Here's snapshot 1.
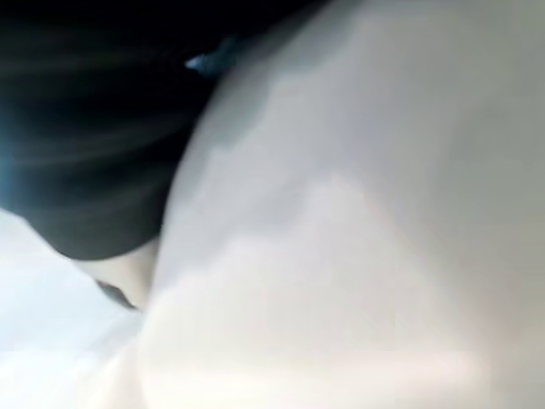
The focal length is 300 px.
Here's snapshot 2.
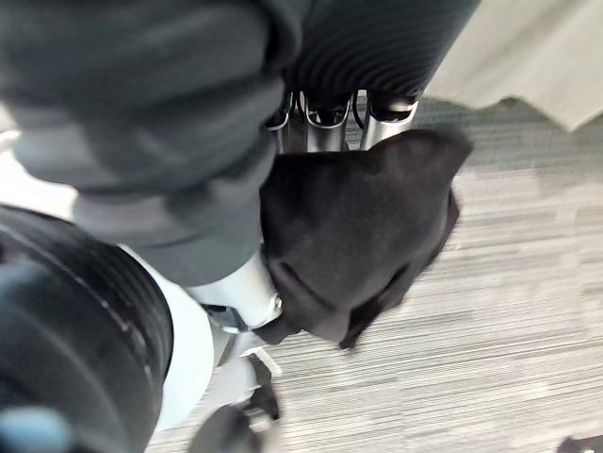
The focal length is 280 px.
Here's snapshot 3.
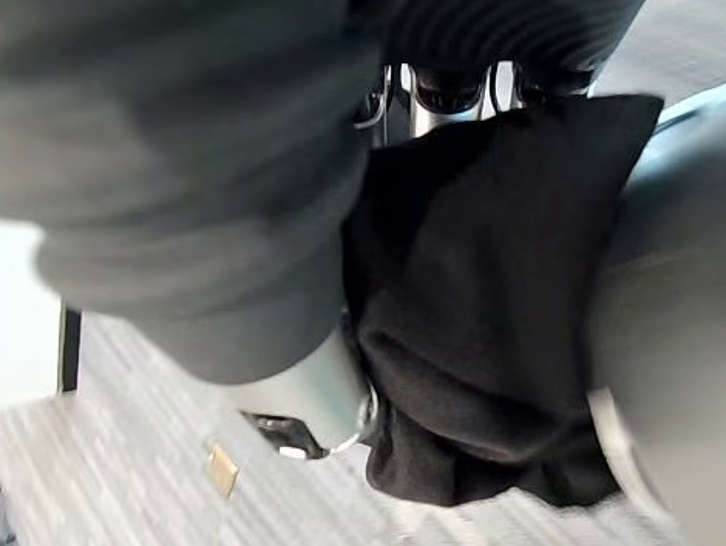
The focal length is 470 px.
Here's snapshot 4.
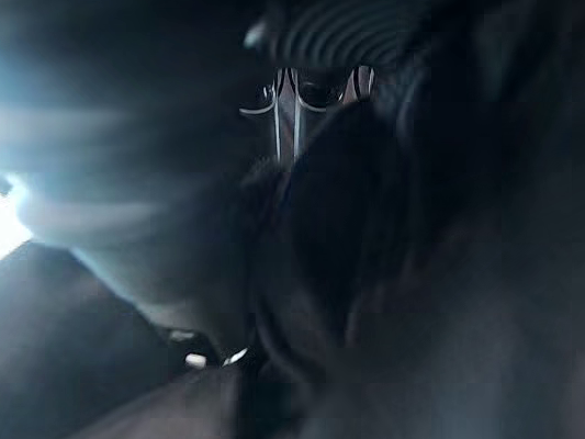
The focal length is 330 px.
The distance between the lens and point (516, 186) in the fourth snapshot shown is 80 millimeters.
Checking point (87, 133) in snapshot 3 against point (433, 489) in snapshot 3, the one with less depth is point (87, 133) in snapshot 3.
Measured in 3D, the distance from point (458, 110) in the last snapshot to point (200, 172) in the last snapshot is 70 millimeters.
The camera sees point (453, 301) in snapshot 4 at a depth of 77 millimeters.
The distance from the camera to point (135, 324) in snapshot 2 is 119 millimeters.
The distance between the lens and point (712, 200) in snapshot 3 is 82 millimeters.
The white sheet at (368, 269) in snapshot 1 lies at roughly 68 millimeters from the camera.
